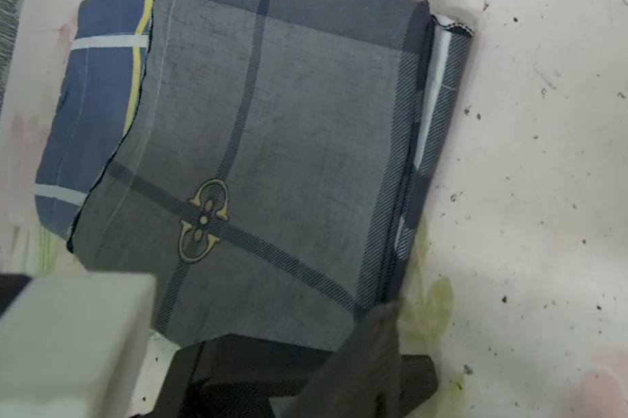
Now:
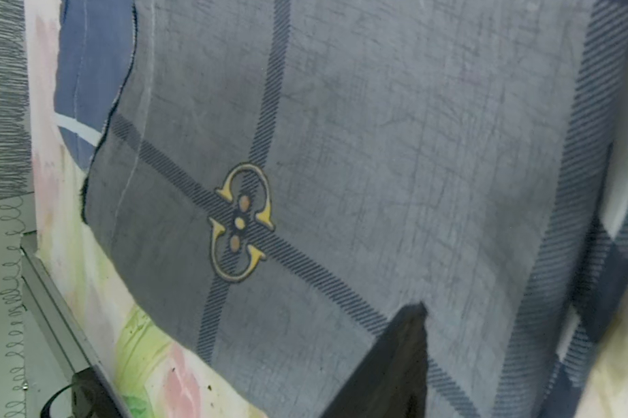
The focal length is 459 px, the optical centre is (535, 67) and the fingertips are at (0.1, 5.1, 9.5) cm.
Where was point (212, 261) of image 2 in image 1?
[179, 251]
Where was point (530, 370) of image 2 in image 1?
[377, 257]
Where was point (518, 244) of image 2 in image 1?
[374, 185]
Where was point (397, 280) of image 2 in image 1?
[308, 233]
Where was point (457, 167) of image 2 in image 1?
[346, 151]
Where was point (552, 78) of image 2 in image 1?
[386, 90]
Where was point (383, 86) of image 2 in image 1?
[309, 115]
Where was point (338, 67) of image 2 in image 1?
[282, 109]
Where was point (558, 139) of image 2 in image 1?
[390, 119]
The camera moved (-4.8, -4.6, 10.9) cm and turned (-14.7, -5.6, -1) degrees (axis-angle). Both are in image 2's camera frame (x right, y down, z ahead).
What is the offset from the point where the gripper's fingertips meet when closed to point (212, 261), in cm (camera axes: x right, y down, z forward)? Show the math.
Match in image 1: (179, 251)
Lens distortion: small
Corrected for the turn = (179, 251) rotated by (14.7, 5.6, 1) degrees = (263, 112)
Disparity in y = 112 - 261 = -149 px
Pixels from centre = 112 - 67 = 45 px
Depth = (focal length * move down - pixels from centre * move ahead) / disparity = (459 * (-4.6) - 45 * 10.9) / (-149) = (-2111.4 - 490.5) / (-149) = -2601.9 / (-149) = 17.5 cm
Right of the camera ~ -12.4 cm
Down from the camera ~ 6.9 cm
Offset = (right, down, depth) - fingertips = (-12.4, 6.9, 17.5) - (0.1, 5.1, 9.5) = (-12.5, 1.8, 8.0) cm
Would the fingertips close on that exact spot? no
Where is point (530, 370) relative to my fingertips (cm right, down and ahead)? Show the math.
Match in image 1: (377, 257)
Lens distortion: small
Corrected for the turn = (377, 257) rotated by (14.7, 5.6, 1) degrees = (432, 124)
Disparity in y = 124 - 370 = -246 px
Pixels from centre = 124 - 67 = 57 px
Depth = (focal length * move down - pixels from centre * move ahead) / disparity = (459 * (-4.6) - 57 * 10.9) / (-246) = (-2111.4 - 621.3) / (-246) = -2732.7 / (-246) = 11.1 cm
Right of the camera ~ -0.1 cm
Down from the camera ~ 6.8 cm
Offset = (right, down, depth) - fingertips = (-0.1, 6.8, 11.1) - (0.1, 5.1, 9.5) = (-0.2, 1.7, 1.6) cm
Would the fingertips close on that exact spot? no
